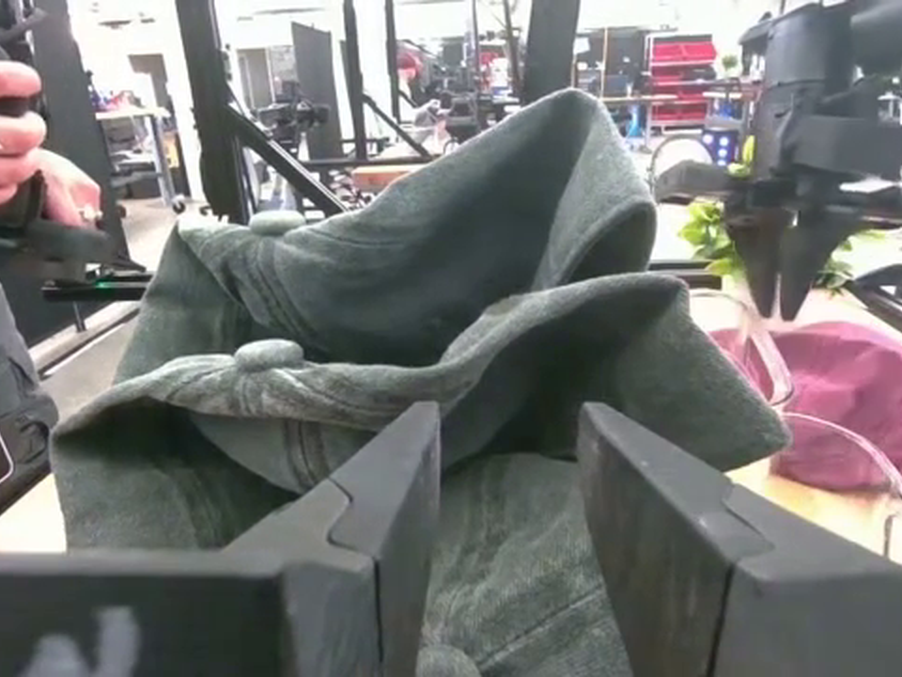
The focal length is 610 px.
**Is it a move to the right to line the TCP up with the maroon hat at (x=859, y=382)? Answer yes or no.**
yes

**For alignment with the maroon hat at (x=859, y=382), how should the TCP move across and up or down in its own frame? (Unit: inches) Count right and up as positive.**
[10.5, -4.6]

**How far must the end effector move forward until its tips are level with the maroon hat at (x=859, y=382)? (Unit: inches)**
11.0

